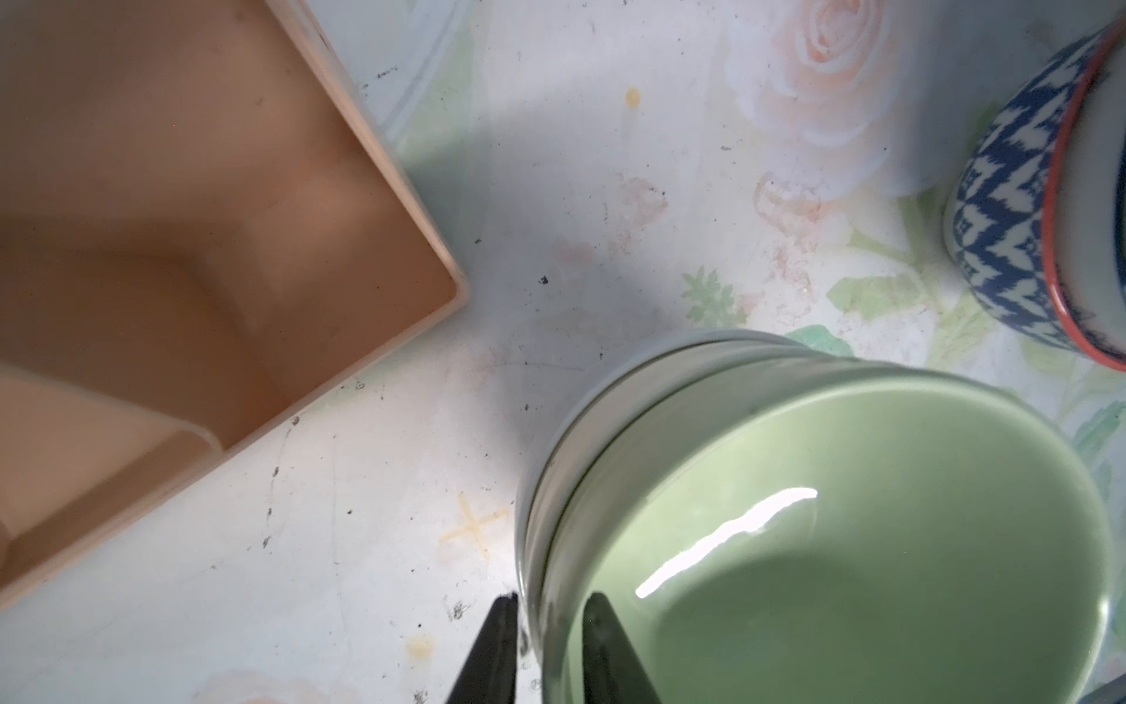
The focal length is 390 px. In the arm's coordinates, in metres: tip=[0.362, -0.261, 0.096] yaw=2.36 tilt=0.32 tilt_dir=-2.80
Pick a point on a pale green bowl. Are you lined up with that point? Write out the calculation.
Pale green bowl: pixel (854, 529)
Spot straight below the gripper: (553, 593)
Error right in the image: about 0.089 m
Error up in the image: about 0.002 m
Image right, in the arm's axes = (cos(yaw), sin(yaw)) = (cos(2.36), sin(2.36)) = (-0.710, 0.704)
Image up, in the arm's axes = (-sin(yaw), cos(yaw)) = (-0.704, -0.710)
Move = error right * image right + error up * image up = 0.089 * (-0.710, 0.704) + 0.002 * (-0.704, -0.710) = (-0.065, 0.061) m
New position = tip + move = (0.362, -0.261) + (-0.065, 0.061) = (0.297, -0.200) m
Length of the move = sqrt((-0.065)^2 + 0.061^2) = 0.089 m
Lined up (within 0.02 m)? 0.089 >= 0.02, so no
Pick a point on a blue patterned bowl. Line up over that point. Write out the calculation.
Blue patterned bowl: pixel (994, 228)
Spot straight below the gripper: (553, 593)
Error right in the image: about 0.162 m
Error up in the image: about 0.086 m
Image right, in the arm's axes = (cos(yaw), sin(yaw)) = (cos(2.36), sin(2.36)) = (-0.710, 0.704)
Image up, in the arm's axes = (-sin(yaw), cos(yaw)) = (-0.704, -0.710)
Move = error right * image right + error up * image up = 0.162 * (-0.710, 0.704) + 0.086 * (-0.704, -0.710) = (-0.176, 0.053) m
New position = tip + move = (0.362, -0.261) + (-0.176, 0.053) = (0.186, -0.208) m
Length of the move = sqrt((-0.176)^2 + 0.053^2) = 0.184 m
Lined up before moving (within 0.02 m)? 0.184 >= 0.02, so no
